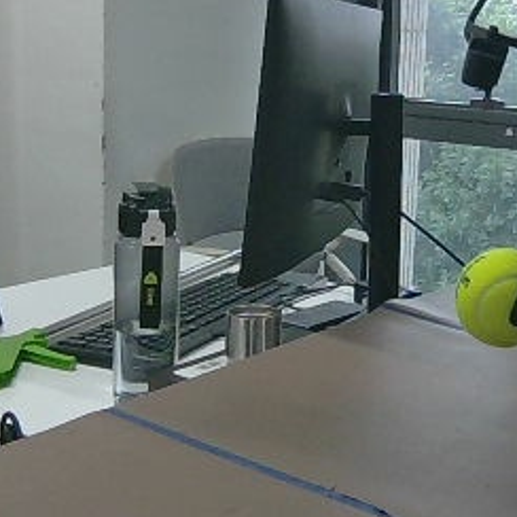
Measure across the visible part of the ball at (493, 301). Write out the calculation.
Physical span ≈ 6.1 cm
Opposite edges: (490, 251), (497, 346)
Span in pixels = √((497 - 490)² + (346 - 251)²) = 95 px
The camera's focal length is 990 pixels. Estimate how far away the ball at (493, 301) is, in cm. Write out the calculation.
Distance = focal length × physical span / span in pixels = 990 × 6.1 / 95 = 63.6 cm
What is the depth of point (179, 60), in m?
2.556
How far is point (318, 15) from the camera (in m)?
1.139
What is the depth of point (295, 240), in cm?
116.1
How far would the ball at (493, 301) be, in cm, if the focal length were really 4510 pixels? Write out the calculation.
Distance = focal length × physical span / span in pixels = 4510 × 6.1 / 95 = 289.6 cm
